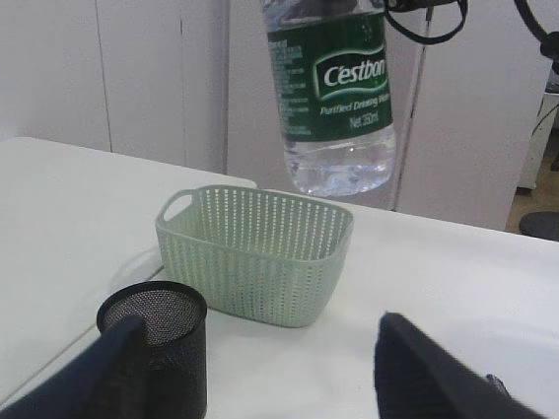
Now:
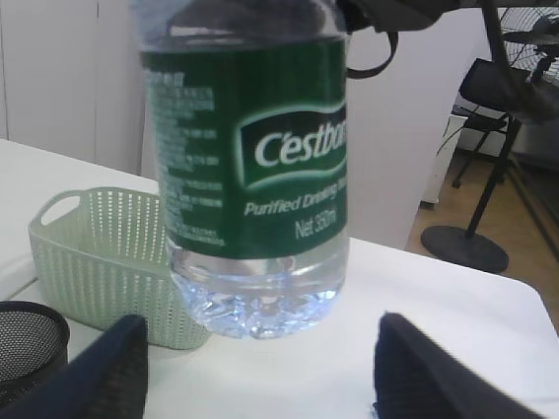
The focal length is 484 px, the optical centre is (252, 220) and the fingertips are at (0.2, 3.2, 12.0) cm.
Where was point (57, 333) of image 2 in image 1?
[195, 306]
